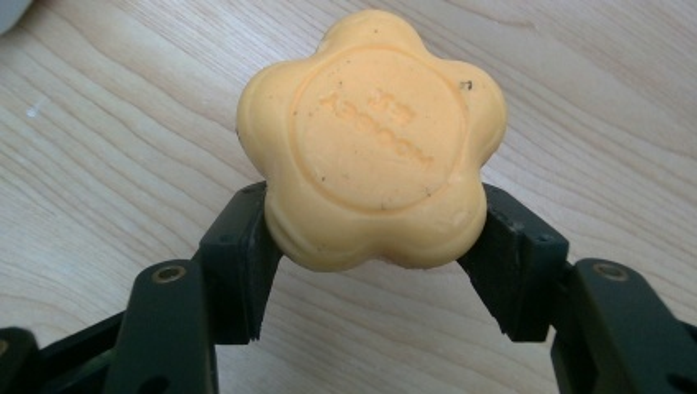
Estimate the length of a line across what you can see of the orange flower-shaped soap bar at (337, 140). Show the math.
Real size ≈ 5.0 cm
Edges: (243, 144), (502, 135)
Size in the image = √((502 - 243)² + (144 - 135)²) = 259 px
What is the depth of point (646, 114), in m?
0.148
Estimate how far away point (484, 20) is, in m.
0.145
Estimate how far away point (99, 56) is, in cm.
14.4
